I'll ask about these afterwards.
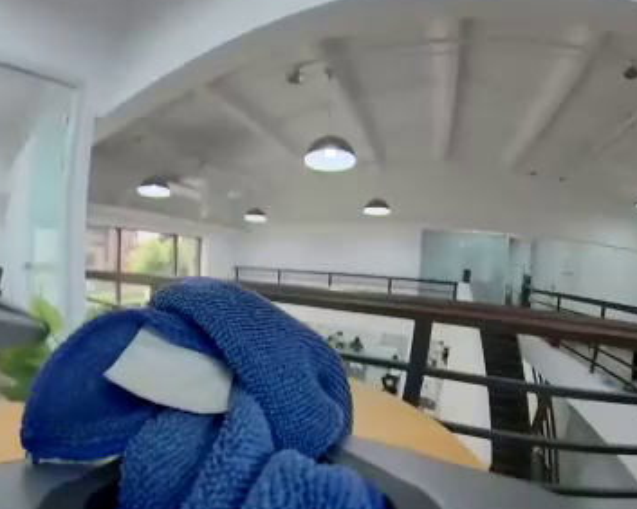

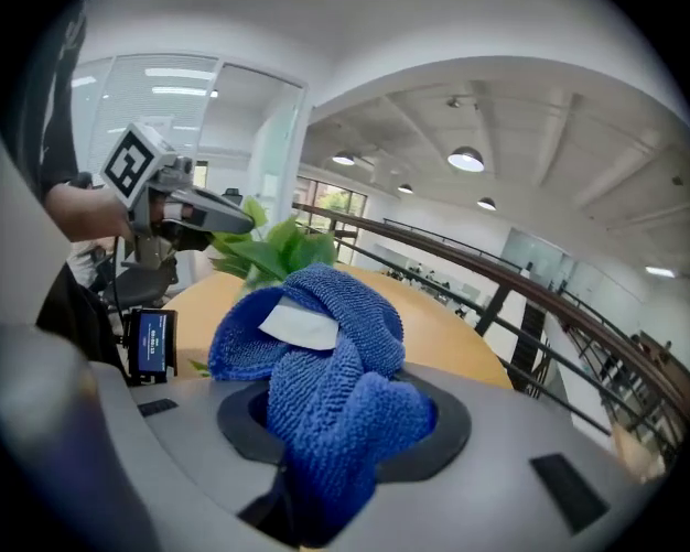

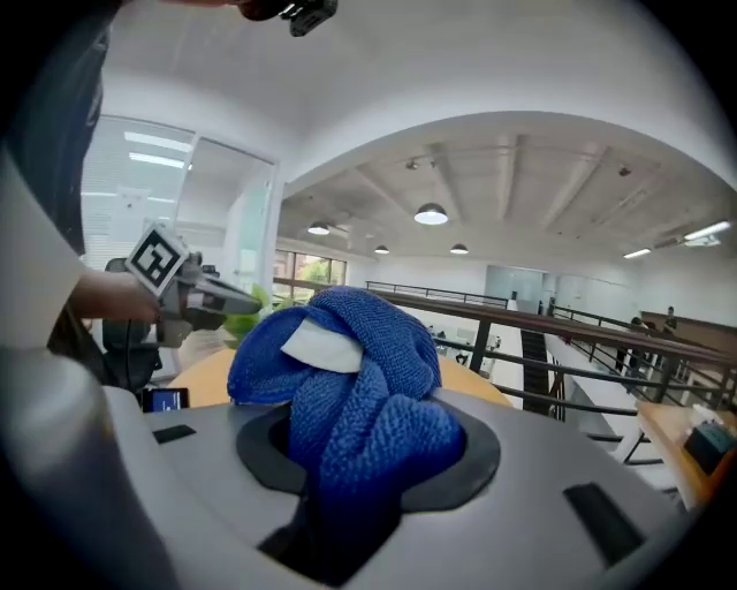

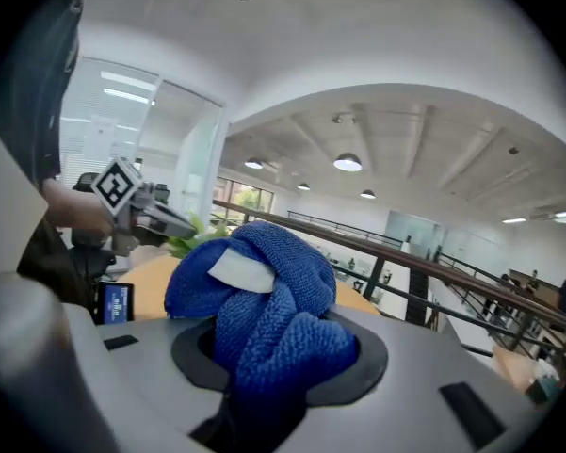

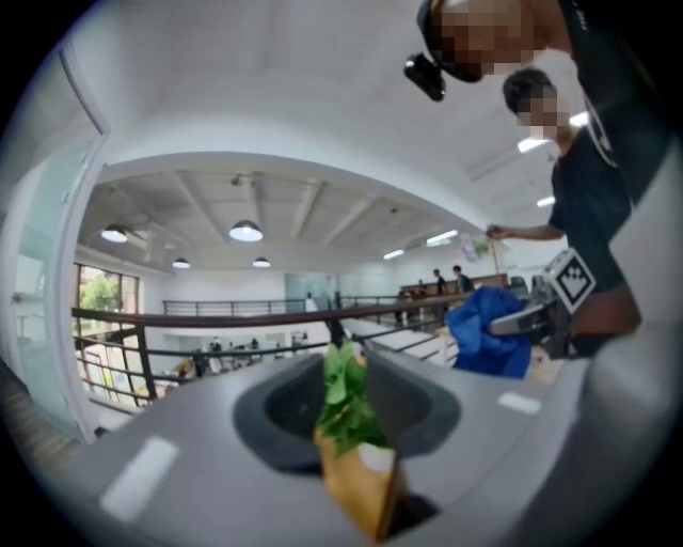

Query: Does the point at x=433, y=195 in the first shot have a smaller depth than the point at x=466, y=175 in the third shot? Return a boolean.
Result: false
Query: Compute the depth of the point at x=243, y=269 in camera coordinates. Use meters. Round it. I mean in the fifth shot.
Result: about 5.8 m
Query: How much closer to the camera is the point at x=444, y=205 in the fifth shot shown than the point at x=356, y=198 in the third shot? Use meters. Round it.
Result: 2.8 m
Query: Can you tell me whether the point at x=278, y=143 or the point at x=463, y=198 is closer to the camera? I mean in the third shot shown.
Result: the point at x=278, y=143
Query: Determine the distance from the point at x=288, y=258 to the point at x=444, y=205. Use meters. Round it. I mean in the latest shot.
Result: about 6.0 m
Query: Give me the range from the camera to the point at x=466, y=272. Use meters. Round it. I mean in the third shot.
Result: about 5.8 m
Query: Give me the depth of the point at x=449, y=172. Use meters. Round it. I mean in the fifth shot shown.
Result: about 2.3 m
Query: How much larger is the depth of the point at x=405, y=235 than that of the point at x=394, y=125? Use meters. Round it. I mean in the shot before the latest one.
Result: about 2.3 m
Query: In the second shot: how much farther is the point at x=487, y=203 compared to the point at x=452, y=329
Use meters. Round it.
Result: about 2.9 m
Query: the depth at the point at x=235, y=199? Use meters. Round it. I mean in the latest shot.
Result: about 3.5 m
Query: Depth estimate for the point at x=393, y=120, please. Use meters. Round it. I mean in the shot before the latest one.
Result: about 2.3 m
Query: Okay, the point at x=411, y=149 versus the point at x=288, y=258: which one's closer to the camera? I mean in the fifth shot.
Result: the point at x=411, y=149
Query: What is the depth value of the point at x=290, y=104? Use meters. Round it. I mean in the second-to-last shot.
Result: about 1.2 m
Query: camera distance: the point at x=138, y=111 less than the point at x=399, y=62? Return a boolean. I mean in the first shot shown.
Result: true
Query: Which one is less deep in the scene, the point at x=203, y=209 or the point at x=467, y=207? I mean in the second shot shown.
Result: the point at x=203, y=209
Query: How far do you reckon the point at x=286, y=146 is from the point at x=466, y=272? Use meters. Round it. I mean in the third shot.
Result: about 6.2 m
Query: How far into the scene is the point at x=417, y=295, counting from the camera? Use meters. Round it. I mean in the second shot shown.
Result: about 0.7 m
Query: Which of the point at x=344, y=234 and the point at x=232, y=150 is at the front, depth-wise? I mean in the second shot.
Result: the point at x=232, y=150
